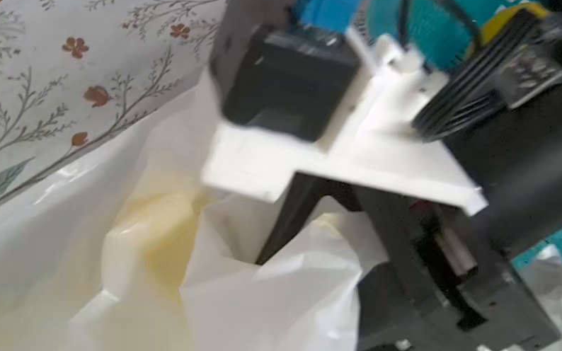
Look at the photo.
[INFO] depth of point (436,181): 0.129 meters
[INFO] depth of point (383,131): 0.129 meters
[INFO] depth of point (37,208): 0.255 meters
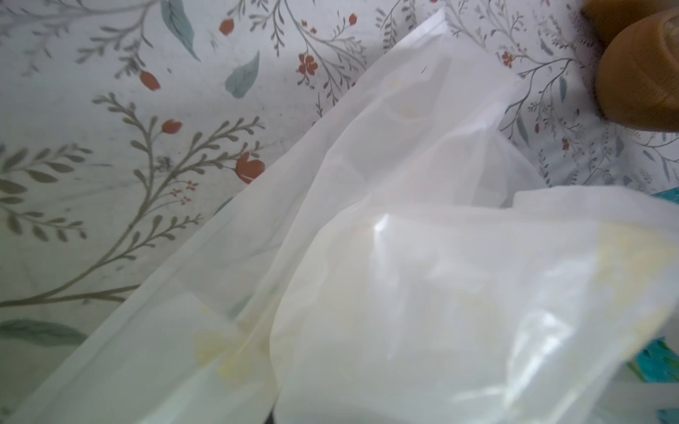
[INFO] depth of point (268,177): 0.129 meters
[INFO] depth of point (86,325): 0.097 meters
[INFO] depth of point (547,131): 0.234 meters
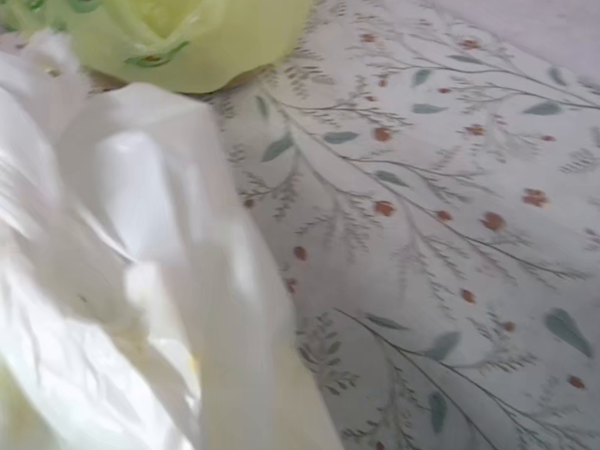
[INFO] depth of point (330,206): 0.349 meters
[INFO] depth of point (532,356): 0.301 meters
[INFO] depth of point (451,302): 0.314 meters
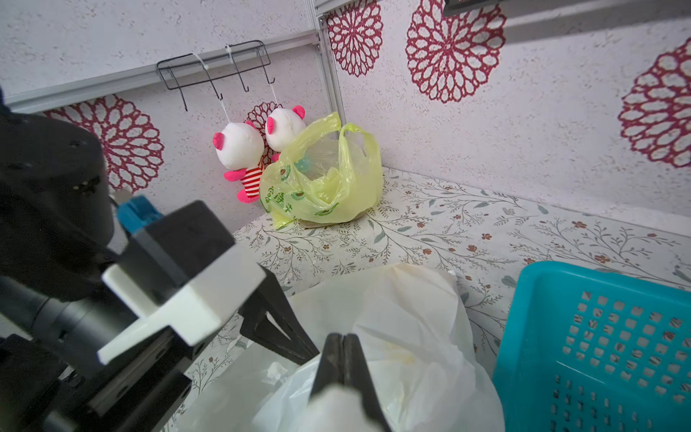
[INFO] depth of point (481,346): 0.299 meters
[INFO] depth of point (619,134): 0.388 meters
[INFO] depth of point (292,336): 0.191 meters
